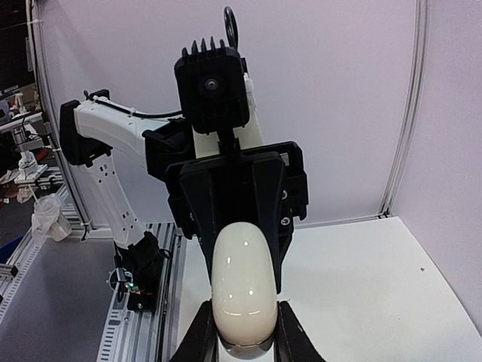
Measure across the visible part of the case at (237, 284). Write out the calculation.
Physical span: about 2.0 cm
Edges: (211, 286), (275, 283)
Span in pixels = sqrt((275 - 211)^2 + (286 - 283)^2) = 64 px
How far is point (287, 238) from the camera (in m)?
0.170
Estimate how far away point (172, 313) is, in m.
0.508
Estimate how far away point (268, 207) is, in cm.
13.6
